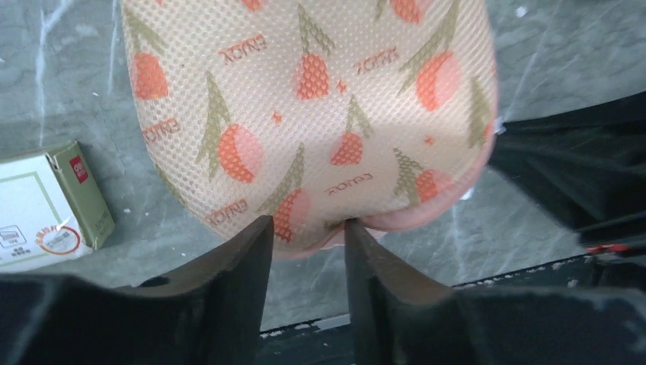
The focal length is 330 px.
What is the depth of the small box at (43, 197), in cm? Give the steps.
Real size ~ 5.5 cm
Edges: (31, 152), (60, 261)
Apparent size = sqrt((60 - 31)**2 + (261 - 152)**2) = 113 px
Distance = focal length * real size / apparent size = 330 * 5.5 / 113 = 16.1 cm
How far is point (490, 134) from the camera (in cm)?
17.0
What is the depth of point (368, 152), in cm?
16.4
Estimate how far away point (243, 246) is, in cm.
10.2
